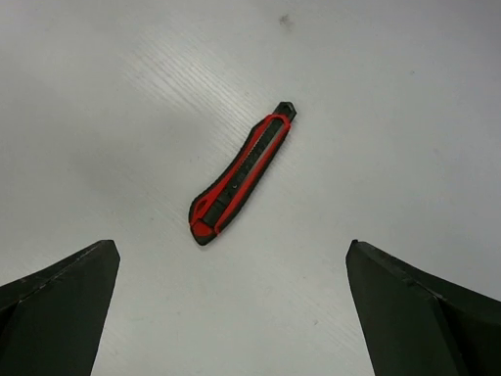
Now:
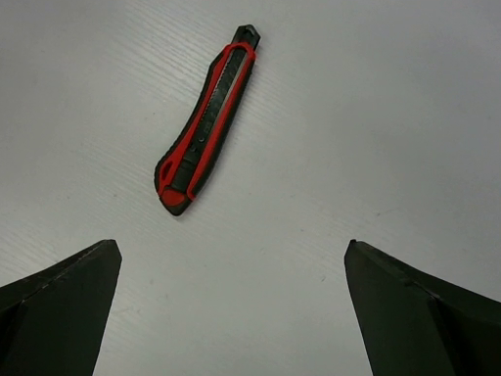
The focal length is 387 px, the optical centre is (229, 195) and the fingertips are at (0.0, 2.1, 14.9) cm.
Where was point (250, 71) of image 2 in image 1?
[283, 139]
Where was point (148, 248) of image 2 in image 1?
[170, 268]
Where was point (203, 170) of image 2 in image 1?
[231, 212]
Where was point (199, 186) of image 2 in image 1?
[225, 224]
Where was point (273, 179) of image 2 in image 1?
[288, 230]
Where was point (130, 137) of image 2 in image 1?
[175, 173]
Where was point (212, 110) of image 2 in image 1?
[247, 164]
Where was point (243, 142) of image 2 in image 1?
[268, 194]
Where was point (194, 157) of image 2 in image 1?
[226, 199]
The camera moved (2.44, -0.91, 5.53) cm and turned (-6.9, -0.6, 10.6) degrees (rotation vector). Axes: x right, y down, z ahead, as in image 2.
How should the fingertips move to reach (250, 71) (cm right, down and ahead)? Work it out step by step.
Match in image 1: (283, 139)
Lens distortion: small
Corrected for the turn = (283, 139) rotated by (6.9, 0.6, -10.6) degrees = (273, 81)
Disparity in x = 273 - 250 = 23 px
Pixels from centre = 273 - 229 = 44 px
Depth = (focal length × move right - pixels from centre × move ahead) / disparity = (387 × 2.44 - 44 × 5.53) / 23 = (944.28 - 243.32) / 23 = 700.96 / 23 = 30.5 cm
Right of the camera = (x - centre x) × depth / focal length = (250 - 229) × 30.5 / 387 = 1.7 cm
Down from the camera = (y - centre y) × depth / focal length = (71 - 195) × 30.5 / 387 = -9.8 cm
From the fingertips = (right, down, depth) - fingertips = (1.7, -9.8, 30.5) - (0.0, 2.1, 14.9) = (1.7, -11.9, 15.6) cm
Would the fingertips close on that exact spot? no
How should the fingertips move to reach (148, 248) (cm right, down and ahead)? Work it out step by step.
Match in image 1: (170, 268)
Lens distortion: small
Corrected for the turn = (170, 268) rotated by (6.9, 0.6, -10.6) degrees = (185, 230)
Disparity in x = 185 - 148 = 37 px
Pixels from centre = 185 - 229 = -44 px
Depth = (focal length × move right - pixels from centre × move ahead) / disparity = (387 × 2.44 - (-44) × 5.53) / 37 = (944.28 - (-243.32)) / 37 = 1187.6 / 37 = 32.1 cm
Right of the camera = (x - centre x) × depth / focal length = (148 - 229) × 32.1 / 387 = -6.7 cm
Down from the camera = (y - centre y) × depth / focal length = (248 - 195) × 32.1 / 387 = 4.4 cm
From the fingertips = (right, down, depth) - fingertips = (-6.7, 4.4, 32.1) - (0.0, 2.1, 14.9) = (-6.7, 2.3, 17.2) cm
Would the fingertips close on that exact spot? no
